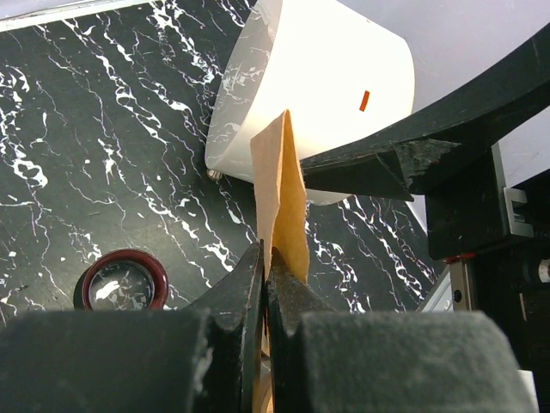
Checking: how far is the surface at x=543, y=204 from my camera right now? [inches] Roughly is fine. About 5 in.
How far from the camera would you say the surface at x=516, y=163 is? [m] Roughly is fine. About 0.57 m.
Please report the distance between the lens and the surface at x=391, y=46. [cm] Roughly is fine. About 37 cm.
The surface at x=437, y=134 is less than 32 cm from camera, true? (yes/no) Yes.
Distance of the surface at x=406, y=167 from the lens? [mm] About 160 mm.
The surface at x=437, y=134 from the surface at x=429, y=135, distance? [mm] About 3 mm.
